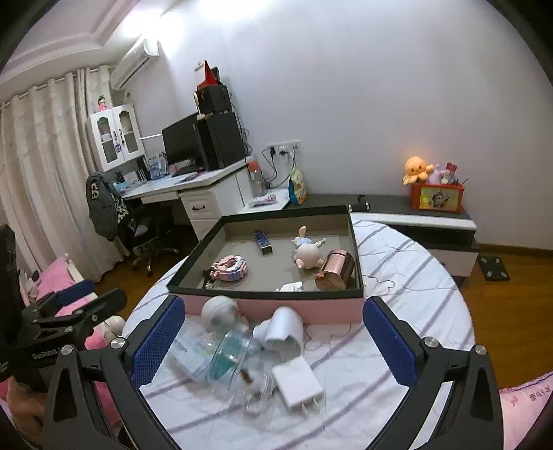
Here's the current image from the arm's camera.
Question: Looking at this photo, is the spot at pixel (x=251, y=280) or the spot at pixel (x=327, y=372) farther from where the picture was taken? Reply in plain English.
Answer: The spot at pixel (x=251, y=280), by depth.

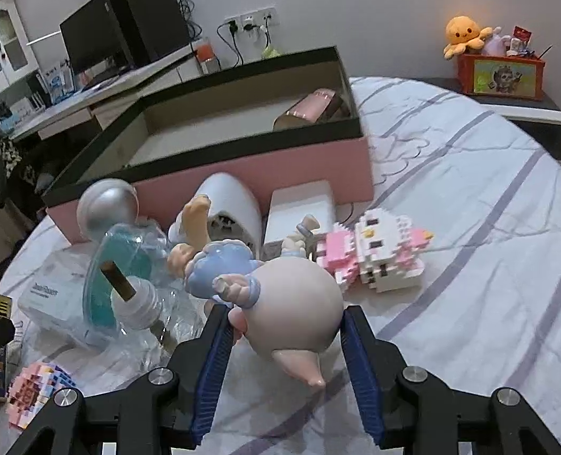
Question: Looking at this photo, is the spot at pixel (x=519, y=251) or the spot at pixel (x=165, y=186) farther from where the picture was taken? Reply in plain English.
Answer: The spot at pixel (x=165, y=186), by depth.

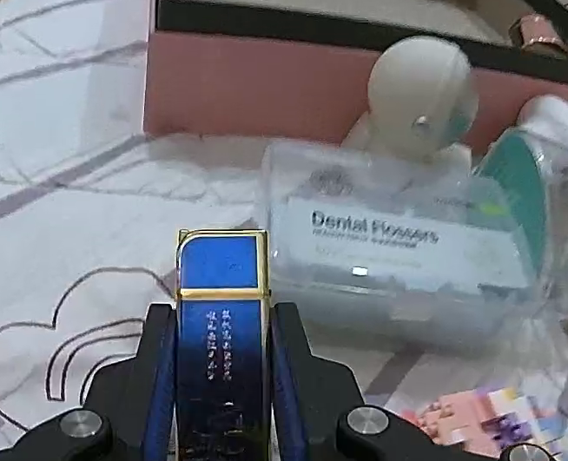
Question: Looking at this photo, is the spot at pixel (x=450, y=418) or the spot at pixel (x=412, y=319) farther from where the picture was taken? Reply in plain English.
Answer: The spot at pixel (x=412, y=319), by depth.

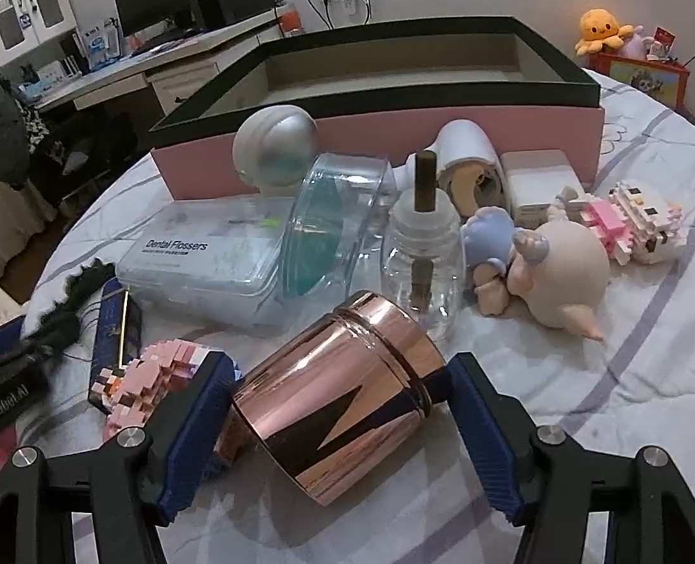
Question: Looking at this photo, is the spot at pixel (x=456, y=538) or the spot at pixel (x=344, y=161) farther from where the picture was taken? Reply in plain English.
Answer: The spot at pixel (x=344, y=161), by depth.

